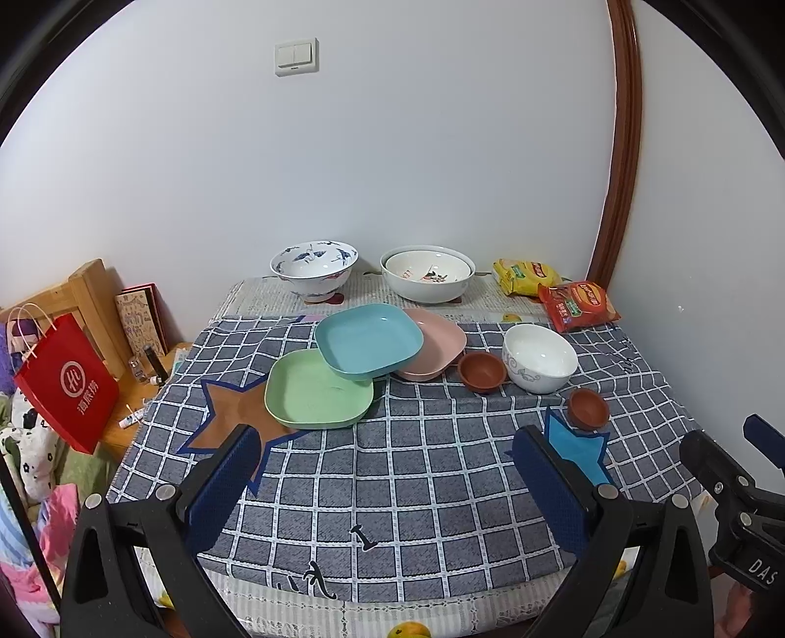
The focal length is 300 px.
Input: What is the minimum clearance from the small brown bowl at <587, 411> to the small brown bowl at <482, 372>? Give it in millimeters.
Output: 101 millimetres.
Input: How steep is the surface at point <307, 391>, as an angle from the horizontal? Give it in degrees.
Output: 2 degrees.
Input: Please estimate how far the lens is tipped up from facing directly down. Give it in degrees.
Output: 55 degrees.
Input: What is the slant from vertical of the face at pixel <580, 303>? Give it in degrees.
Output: 69 degrees.
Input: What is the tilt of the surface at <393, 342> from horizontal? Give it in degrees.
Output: 21 degrees.
